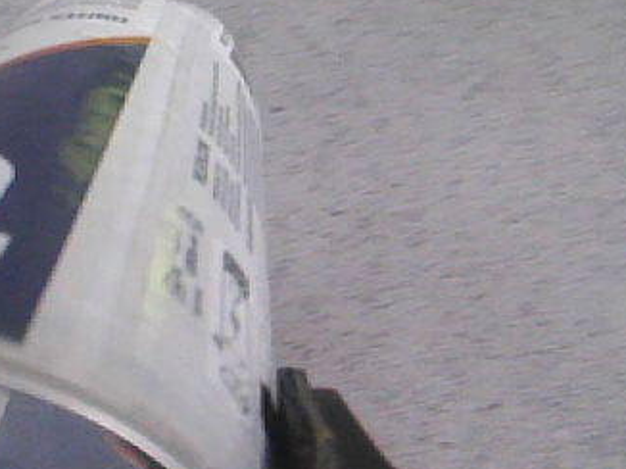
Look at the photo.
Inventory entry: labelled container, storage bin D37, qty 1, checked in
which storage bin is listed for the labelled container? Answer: It's listed in storage bin D37.
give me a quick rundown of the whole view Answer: A rounded white container with a dark blue label panel and blurry printed text fills the left side. A dark piece, probably part of the gripper, pokes in at the bottom. The rest is a plain grey speckled surface.
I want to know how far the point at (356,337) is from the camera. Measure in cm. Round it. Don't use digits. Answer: Thirty-seven centimetres.
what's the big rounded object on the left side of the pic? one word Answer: Container
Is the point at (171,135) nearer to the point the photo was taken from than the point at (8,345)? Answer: No.
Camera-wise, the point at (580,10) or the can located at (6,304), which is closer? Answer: The can located at (6,304).
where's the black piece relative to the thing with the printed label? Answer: Next to its lower right edge
